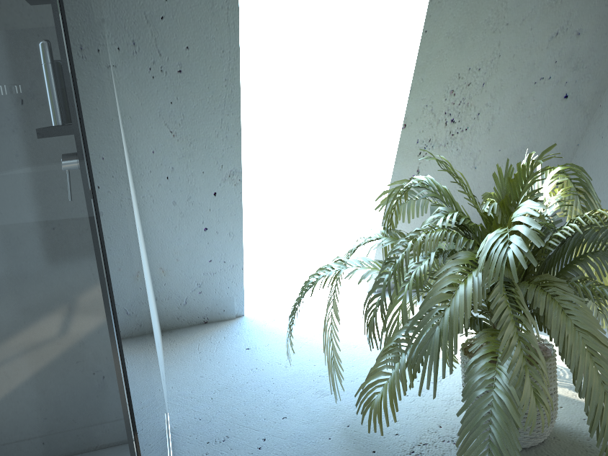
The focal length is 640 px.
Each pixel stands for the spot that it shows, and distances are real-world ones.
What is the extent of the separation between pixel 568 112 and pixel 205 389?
194 centimetres

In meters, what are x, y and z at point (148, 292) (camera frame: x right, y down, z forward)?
(-0.55, 0.23, 2.25)

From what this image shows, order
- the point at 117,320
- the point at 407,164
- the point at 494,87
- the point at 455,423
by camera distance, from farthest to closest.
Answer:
the point at 407,164
the point at 494,87
the point at 455,423
the point at 117,320

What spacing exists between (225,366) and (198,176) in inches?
31.8

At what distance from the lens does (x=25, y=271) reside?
2.55 feet

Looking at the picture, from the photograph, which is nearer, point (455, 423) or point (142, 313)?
point (142, 313)

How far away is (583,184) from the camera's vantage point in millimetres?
1942

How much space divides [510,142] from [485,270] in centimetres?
152

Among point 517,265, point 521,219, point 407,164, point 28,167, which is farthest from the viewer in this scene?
point 407,164

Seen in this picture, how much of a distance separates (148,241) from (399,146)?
44.5 inches

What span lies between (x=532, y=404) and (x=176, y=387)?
5.06 ft

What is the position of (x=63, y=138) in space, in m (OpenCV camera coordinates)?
(-0.30, -0.11, 0.80)

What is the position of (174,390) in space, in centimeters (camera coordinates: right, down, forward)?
(-51, 64, 252)

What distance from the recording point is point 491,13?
229 centimetres

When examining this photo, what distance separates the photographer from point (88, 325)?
85cm

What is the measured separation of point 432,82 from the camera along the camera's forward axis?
2.46 m

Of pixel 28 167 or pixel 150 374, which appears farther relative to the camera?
pixel 150 374

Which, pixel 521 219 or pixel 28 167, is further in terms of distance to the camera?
pixel 521 219

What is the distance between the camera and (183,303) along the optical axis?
307 centimetres

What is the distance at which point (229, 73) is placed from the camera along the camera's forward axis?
2.19 m

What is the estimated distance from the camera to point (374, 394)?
1.59 metres

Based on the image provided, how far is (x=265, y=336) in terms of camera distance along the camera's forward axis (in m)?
2.97

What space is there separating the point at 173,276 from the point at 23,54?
2199 millimetres
